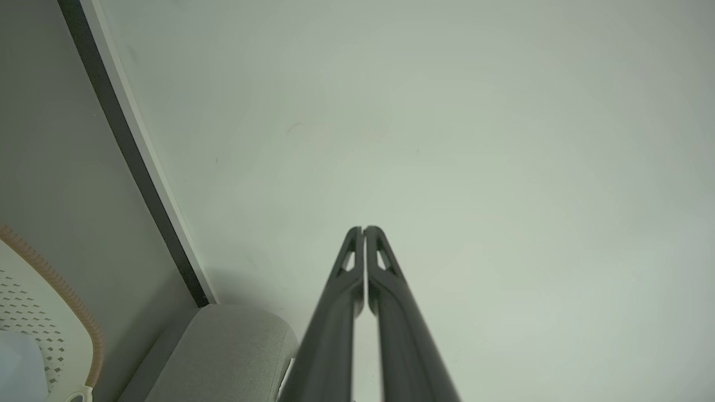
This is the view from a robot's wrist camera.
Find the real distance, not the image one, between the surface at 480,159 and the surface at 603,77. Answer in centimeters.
24.5 centimeters
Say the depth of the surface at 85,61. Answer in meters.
0.460 meters
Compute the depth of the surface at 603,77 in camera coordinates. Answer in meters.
0.462 meters
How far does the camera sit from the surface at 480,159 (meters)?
0.556 meters
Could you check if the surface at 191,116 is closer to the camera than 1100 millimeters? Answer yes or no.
Yes
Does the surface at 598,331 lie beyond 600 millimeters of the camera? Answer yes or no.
Yes
